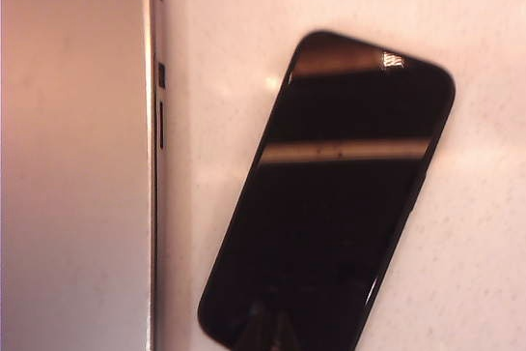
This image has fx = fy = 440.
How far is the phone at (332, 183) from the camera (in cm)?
21.1
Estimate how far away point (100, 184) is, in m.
0.236
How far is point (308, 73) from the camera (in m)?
0.218
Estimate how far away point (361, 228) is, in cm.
20.6
